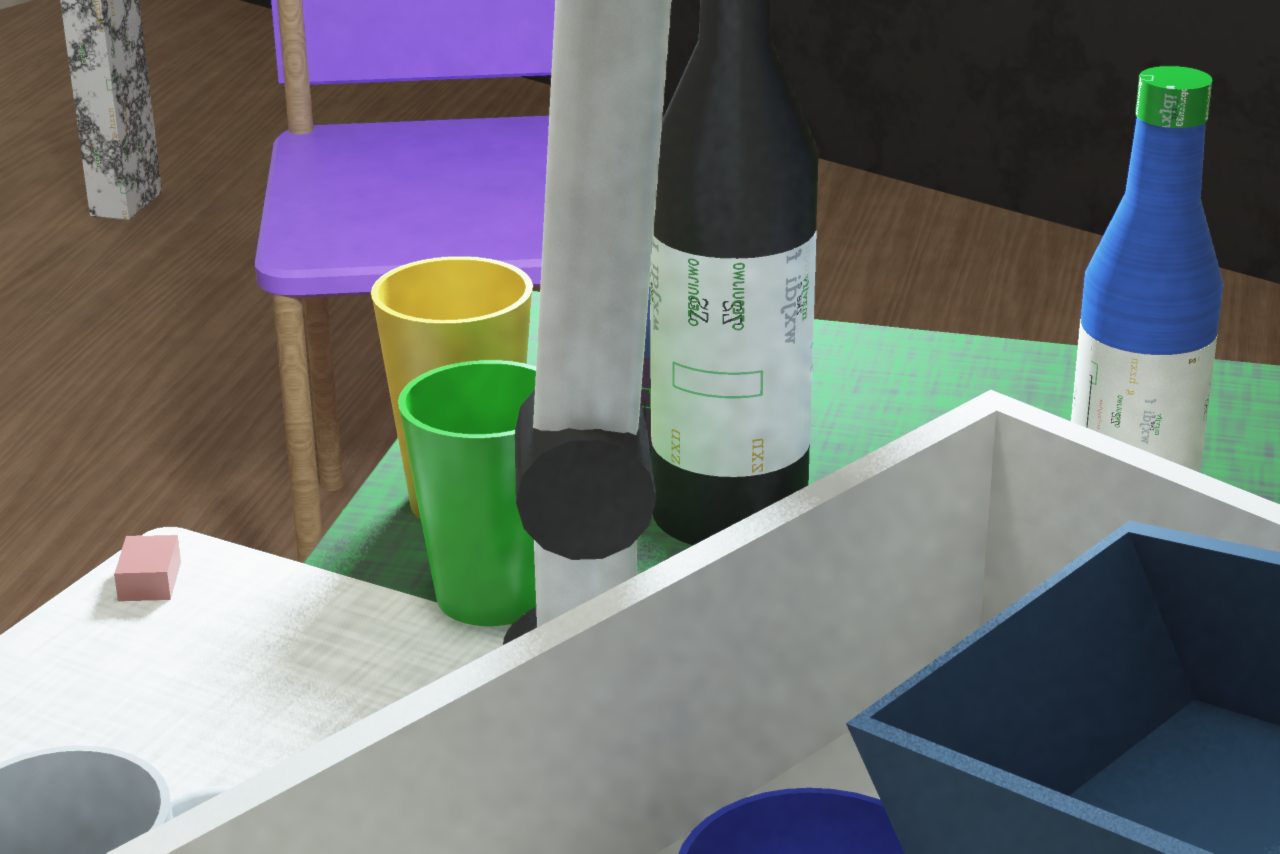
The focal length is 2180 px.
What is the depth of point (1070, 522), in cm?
88.8
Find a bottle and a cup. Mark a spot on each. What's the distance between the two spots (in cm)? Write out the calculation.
Bottle: at (1154, 285), depth ~ 94.0 cm
Cup: at (471, 487), depth ~ 93.2 cm
Offset in the image plane ~ 30.6 cm
Depth offset = 94.0 - 93.2 = 0.8 cm
Straight-line distance = sqrt(offset in the image plane**2 + depth offset**2) = sqrt(30.6**2 + 0.8**2) = 30.6 cm
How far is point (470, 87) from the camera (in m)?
3.979
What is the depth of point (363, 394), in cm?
289.3
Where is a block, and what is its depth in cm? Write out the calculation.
Location: (147, 568)
Edge pixels: (116, 568), (179, 568)
Apparent size = 179 - 116 = 63 px
True size ~ 2.8 cm
Distance from the camera = focal length * true size / apparent size = 2180 * 2.8 / 63 = 96.9 cm
